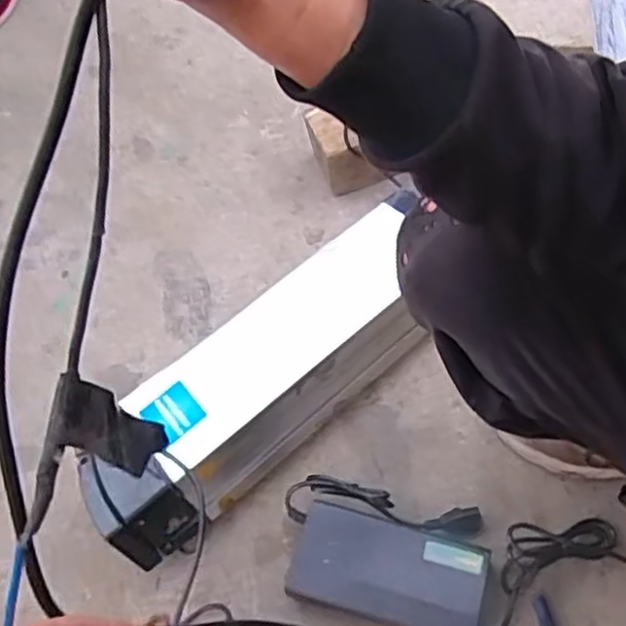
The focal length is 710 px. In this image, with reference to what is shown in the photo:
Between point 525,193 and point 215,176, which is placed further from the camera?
point 215,176

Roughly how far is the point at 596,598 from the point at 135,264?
2.129 ft

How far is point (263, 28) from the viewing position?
0.252 meters

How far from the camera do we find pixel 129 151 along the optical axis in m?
1.001

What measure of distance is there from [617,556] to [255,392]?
389mm

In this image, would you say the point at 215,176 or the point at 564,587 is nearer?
the point at 564,587

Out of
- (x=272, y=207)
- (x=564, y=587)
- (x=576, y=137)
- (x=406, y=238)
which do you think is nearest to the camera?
(x=576, y=137)

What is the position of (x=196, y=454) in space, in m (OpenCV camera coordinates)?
(-0.103, 0.127, 0.681)

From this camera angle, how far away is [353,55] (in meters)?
0.261

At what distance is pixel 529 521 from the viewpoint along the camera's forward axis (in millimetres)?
728

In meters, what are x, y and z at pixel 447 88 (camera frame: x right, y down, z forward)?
(0.055, -0.091, 0.278)

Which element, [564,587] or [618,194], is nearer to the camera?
[618,194]

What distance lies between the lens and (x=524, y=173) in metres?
0.306

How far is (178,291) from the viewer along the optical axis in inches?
35.44

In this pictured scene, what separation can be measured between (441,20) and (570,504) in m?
0.585

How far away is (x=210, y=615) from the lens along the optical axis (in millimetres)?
728

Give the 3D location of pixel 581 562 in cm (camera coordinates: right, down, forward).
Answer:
(26.8, 24.5, 70.2)

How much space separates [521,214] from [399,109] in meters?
0.081

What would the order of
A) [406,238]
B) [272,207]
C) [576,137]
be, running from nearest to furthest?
[576,137]
[406,238]
[272,207]

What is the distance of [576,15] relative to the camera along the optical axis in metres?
1.019

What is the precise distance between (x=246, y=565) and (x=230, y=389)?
179 mm

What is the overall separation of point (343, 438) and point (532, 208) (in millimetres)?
512

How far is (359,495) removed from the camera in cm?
71.4
